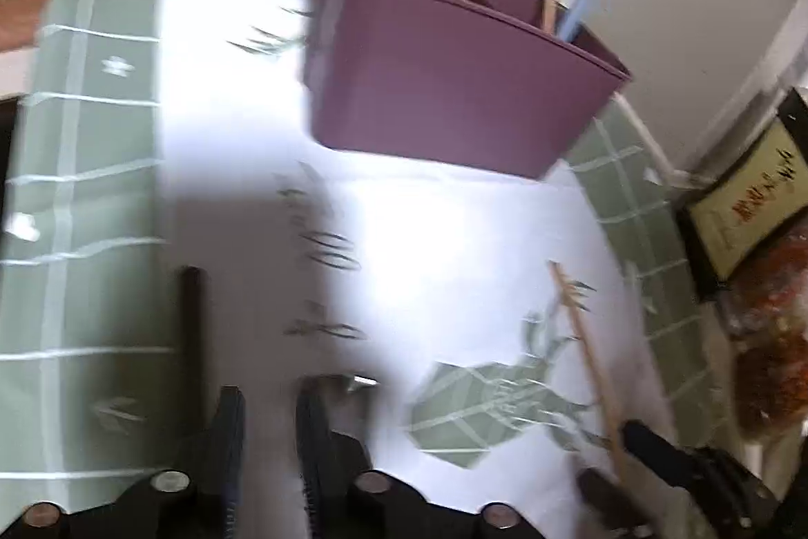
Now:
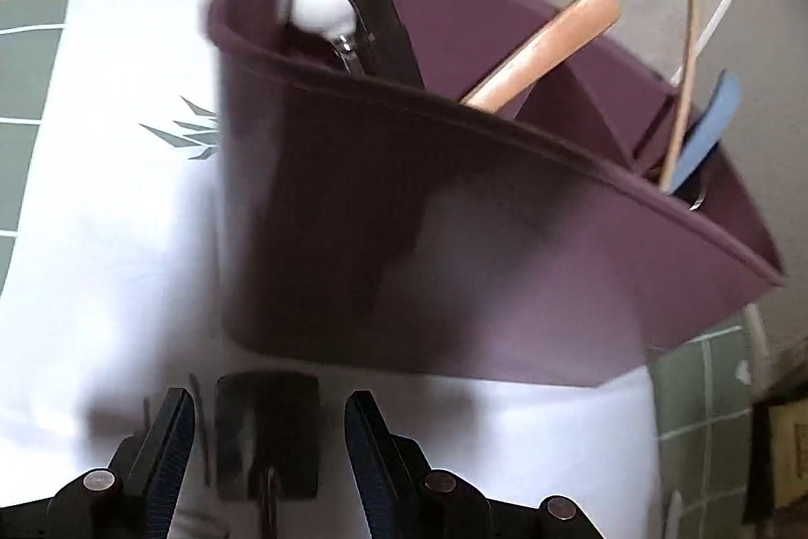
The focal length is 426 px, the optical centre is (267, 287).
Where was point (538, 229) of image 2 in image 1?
[470, 39]
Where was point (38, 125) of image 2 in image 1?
[157, 41]
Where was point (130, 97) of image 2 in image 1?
[218, 26]
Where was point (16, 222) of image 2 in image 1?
[155, 97]
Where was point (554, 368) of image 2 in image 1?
[507, 153]
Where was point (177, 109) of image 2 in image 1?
[249, 32]
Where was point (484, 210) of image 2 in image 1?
[447, 31]
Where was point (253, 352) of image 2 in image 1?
[334, 150]
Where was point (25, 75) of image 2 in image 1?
[140, 11]
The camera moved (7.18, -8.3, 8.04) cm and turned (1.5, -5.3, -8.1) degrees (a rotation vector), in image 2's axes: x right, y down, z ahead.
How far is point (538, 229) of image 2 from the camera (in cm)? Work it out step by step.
Match in image 1: (470, 39)
Lens distortion: too large to triangulate
Estimated depth ≈ 6.5 cm
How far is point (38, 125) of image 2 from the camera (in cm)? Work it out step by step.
Match in image 1: (157, 41)
Lens distortion: too large to triangulate
Estimated depth ≈ 15.1 cm
